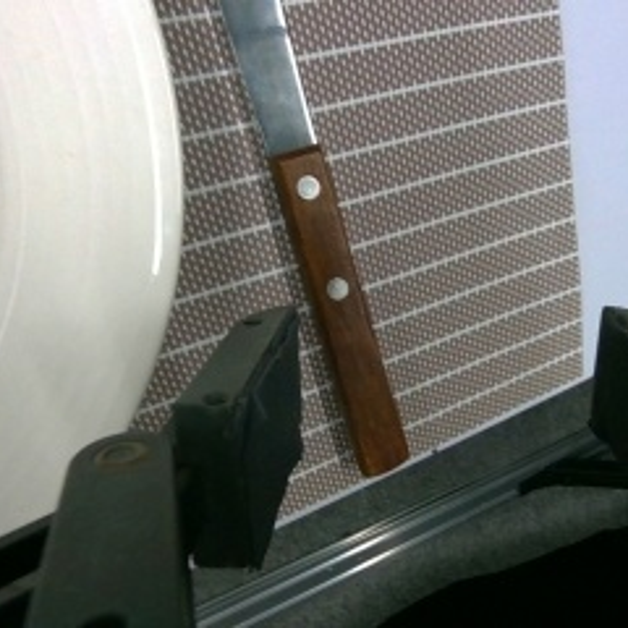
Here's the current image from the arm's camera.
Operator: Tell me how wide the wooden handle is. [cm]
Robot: 1.4 cm
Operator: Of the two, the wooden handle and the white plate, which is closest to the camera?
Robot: the white plate
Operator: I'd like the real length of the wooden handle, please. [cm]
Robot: 9.5 cm
